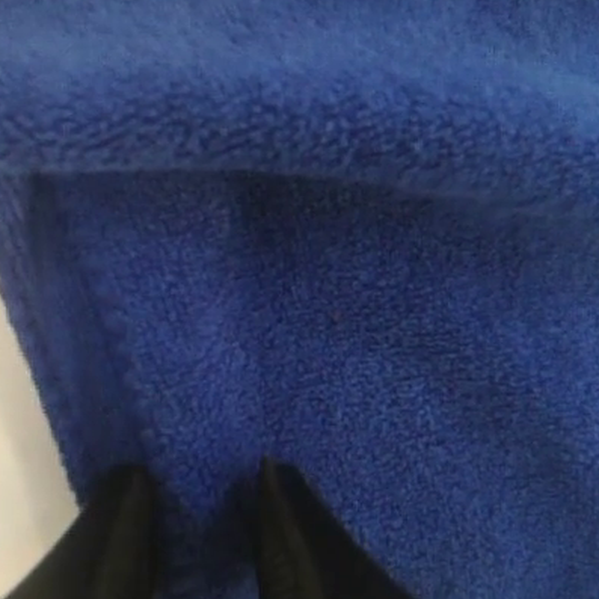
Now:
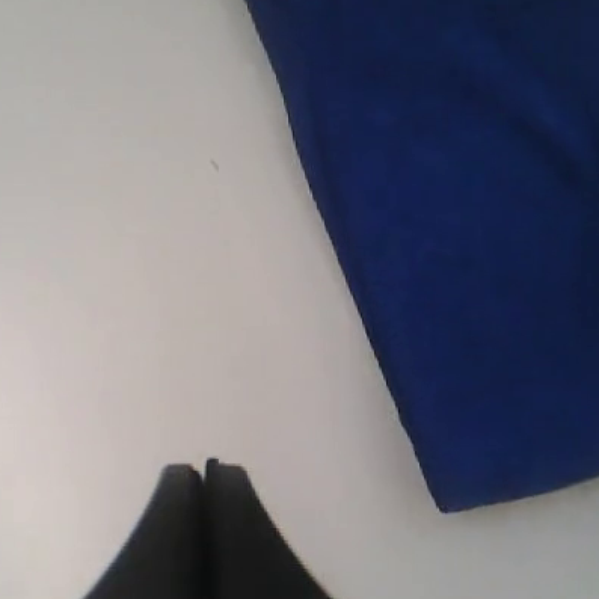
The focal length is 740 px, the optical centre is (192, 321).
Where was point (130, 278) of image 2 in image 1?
out of view
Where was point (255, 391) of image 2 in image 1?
out of view
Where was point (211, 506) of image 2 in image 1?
on the gripper
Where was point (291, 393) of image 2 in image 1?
out of view
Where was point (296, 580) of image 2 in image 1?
on the gripper
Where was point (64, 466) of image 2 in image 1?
out of view
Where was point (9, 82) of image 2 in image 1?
out of view
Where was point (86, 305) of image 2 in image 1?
out of view
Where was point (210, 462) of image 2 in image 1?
on the gripper
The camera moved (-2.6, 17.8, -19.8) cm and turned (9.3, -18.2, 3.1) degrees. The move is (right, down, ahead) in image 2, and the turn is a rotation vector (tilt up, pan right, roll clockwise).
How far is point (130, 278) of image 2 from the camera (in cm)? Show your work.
Same point in image 1: out of view, so can't triangulate
Depth ≈ 33.3 cm
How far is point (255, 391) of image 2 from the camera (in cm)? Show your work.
Same point in image 1: out of view, so can't triangulate
Depth ≈ 32.5 cm
